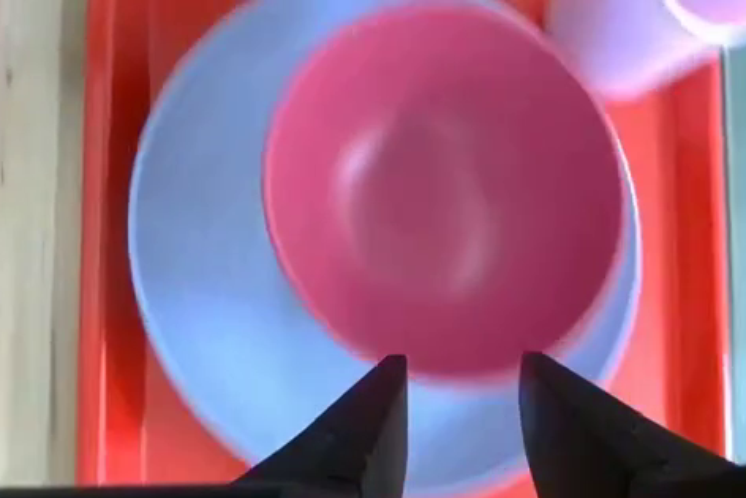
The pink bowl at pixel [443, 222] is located 15.2 cm from the end effector's fingertips.
